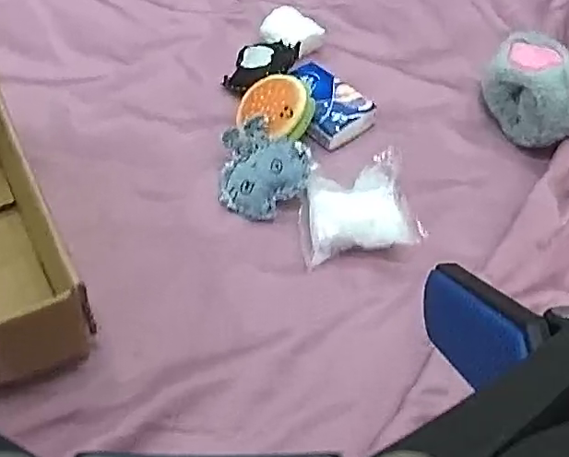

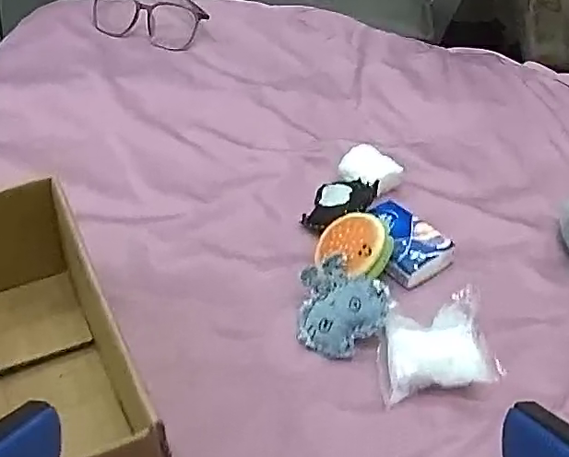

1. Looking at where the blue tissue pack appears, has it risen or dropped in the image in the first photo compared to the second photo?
Risen.
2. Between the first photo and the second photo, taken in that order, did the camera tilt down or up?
Up.
